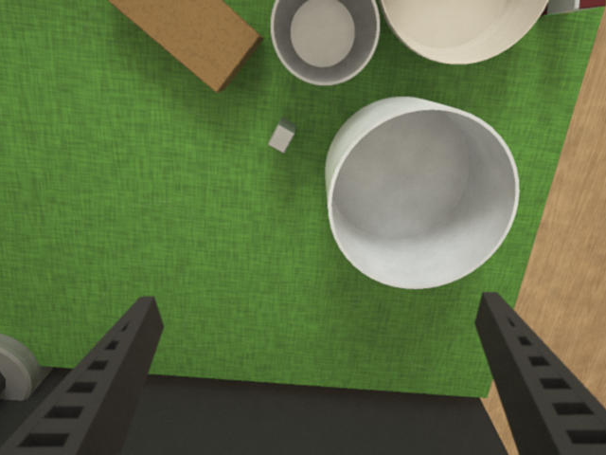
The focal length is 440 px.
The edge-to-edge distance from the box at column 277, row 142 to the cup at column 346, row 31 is 3.8 centimeters.
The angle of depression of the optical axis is 69°.
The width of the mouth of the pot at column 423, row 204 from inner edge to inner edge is 13.1 centimeters.
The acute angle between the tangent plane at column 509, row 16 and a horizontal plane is 71°.
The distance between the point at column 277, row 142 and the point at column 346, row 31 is 10.7 centimeters.
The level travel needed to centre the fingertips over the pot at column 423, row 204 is 8.2 centimeters.
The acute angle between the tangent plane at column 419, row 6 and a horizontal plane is 0°.
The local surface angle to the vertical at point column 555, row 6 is 0°.
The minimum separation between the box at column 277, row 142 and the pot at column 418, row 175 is 3.4 centimeters.
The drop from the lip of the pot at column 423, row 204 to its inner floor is 9.2 centimeters.
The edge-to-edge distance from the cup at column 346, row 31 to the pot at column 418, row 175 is 3.1 centimeters.
